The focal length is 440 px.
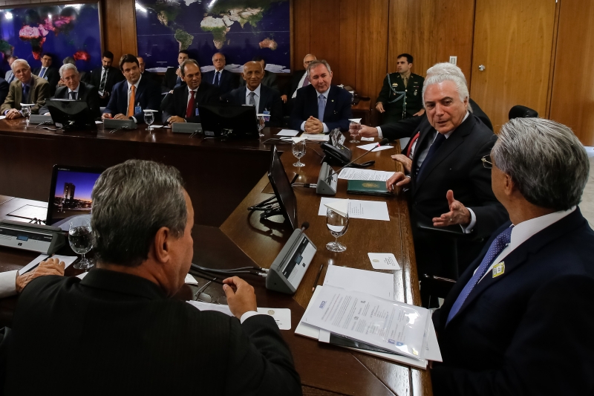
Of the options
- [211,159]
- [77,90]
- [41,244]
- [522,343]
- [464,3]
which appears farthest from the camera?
[464,3]

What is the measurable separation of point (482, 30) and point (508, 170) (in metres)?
5.93

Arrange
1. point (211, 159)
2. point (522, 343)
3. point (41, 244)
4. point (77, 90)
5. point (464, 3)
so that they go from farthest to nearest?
1. point (464, 3)
2. point (77, 90)
3. point (211, 159)
4. point (41, 244)
5. point (522, 343)

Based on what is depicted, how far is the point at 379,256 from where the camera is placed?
1.57 metres

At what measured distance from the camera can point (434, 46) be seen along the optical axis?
643 cm

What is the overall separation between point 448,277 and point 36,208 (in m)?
2.04

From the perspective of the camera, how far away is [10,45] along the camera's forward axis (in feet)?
28.1

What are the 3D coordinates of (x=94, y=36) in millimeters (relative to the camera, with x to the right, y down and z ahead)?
(-3645, -2916, 7867)

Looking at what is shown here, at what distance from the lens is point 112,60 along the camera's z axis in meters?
7.57

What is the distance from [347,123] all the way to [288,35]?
3501mm

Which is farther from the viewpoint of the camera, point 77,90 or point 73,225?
point 77,90

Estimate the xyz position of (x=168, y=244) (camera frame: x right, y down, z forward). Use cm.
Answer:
(-26, 9, 88)

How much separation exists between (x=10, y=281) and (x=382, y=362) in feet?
3.65

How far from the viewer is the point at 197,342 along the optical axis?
0.76 metres

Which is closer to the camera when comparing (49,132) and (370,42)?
(49,132)

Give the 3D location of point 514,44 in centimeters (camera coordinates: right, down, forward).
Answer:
(308, -217, 618)

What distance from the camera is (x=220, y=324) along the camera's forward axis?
792 millimetres

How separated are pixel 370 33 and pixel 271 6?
5.24ft

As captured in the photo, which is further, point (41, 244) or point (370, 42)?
point (370, 42)

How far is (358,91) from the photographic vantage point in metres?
6.89

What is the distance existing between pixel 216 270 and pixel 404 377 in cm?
71

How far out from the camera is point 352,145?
3.43m

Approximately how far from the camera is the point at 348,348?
1.09 m
